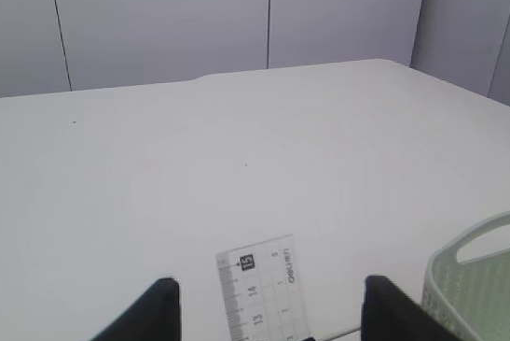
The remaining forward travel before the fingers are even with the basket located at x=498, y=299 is 14.4 centimetres.
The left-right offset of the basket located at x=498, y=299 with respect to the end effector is 14.3 centimetres to the right.
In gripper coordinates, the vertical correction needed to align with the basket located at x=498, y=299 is 9.5 centimetres down.
